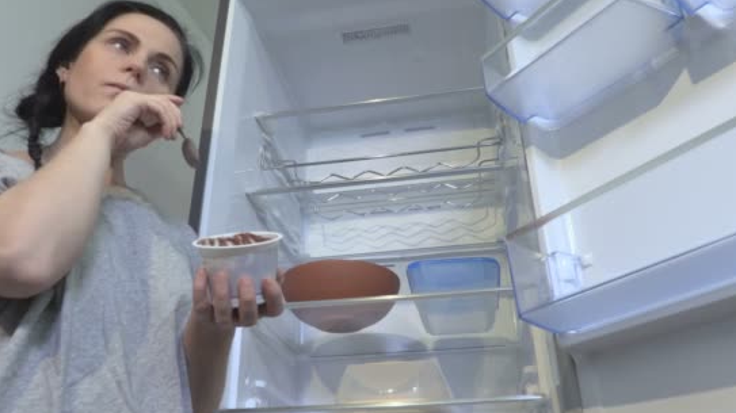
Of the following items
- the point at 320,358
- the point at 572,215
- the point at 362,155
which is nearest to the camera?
the point at 572,215

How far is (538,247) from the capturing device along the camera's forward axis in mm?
710

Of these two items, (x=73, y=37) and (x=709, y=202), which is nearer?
(x=709, y=202)

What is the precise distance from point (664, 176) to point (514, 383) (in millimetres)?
633

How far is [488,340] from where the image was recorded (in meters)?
1.13

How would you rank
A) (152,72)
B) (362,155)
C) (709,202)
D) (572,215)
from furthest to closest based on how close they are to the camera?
1. (362,155)
2. (152,72)
3. (572,215)
4. (709,202)

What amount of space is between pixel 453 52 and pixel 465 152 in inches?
9.4

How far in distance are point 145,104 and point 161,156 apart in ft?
2.63

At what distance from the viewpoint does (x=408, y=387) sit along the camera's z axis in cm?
93

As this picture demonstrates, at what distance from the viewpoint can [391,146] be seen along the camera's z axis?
144 centimetres

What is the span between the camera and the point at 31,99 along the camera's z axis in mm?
981

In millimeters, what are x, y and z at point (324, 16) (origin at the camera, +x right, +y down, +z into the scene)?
(-93, -408, 1228)

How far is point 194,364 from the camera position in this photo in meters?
0.76

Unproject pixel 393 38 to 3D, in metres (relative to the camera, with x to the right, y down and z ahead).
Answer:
(0.06, -0.38, 1.28)

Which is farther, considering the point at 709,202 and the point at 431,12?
the point at 431,12

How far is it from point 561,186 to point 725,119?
221 mm

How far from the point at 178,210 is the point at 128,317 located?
0.87 meters

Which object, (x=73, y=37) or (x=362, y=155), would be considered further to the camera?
(x=362, y=155)

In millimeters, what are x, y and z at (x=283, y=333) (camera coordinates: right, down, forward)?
(-167, 253, 1133)

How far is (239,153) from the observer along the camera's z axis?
1084mm

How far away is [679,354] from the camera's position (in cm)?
60

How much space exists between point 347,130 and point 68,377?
3.28 ft

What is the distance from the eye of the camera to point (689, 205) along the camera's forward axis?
567 millimetres
